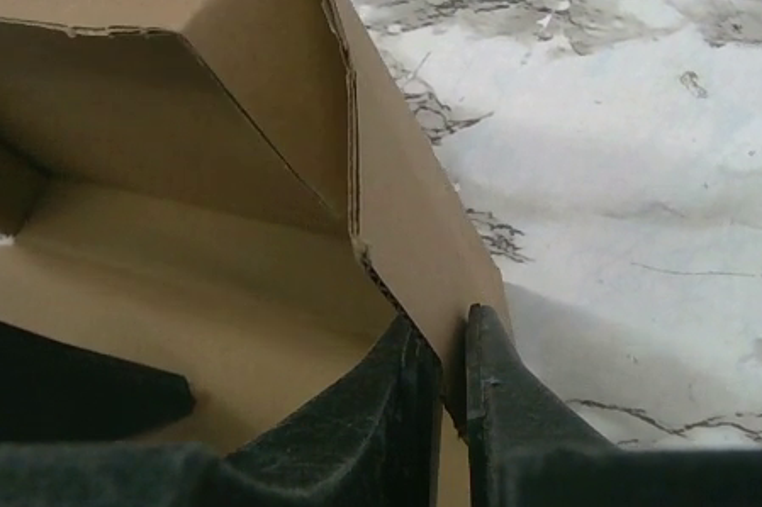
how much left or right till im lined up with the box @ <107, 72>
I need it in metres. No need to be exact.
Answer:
left by 0.08
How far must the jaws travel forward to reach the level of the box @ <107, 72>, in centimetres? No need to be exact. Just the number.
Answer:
5
